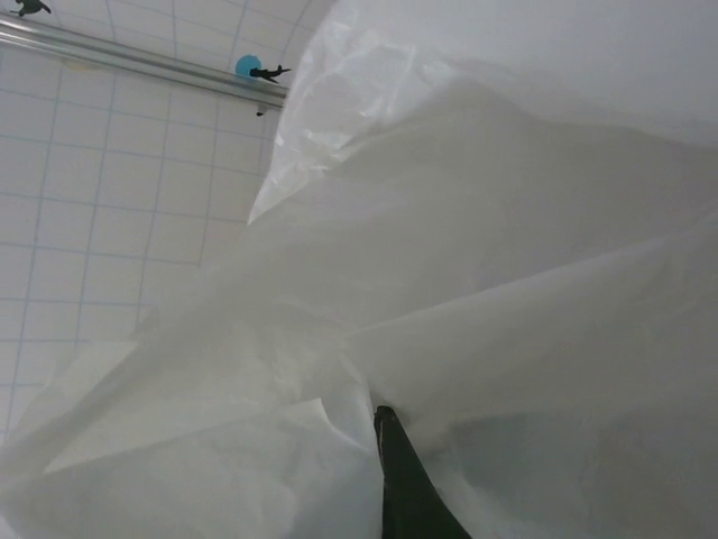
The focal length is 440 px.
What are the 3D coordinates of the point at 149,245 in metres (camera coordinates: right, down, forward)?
(-0.357, -0.041, 0.730)

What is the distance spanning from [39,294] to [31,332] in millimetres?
58

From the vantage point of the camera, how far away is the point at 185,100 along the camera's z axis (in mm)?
773

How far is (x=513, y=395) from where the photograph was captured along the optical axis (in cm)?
17.7

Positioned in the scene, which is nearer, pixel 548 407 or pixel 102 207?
pixel 548 407

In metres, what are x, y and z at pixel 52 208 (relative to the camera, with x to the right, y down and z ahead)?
(-0.489, -0.097, 0.682)

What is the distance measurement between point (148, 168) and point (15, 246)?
0.228 metres

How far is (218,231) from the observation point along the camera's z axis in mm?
775

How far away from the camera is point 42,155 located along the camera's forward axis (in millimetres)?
683

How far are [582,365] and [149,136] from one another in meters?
0.774

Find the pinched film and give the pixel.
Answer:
(505, 247)

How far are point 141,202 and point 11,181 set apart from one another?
0.182 m

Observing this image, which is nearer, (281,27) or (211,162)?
(281,27)

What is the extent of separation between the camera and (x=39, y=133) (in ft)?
2.243

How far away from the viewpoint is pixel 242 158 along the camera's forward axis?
0.804 metres

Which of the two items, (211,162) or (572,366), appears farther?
(211,162)

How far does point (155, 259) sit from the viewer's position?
73.1 cm

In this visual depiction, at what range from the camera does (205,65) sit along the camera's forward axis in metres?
0.757
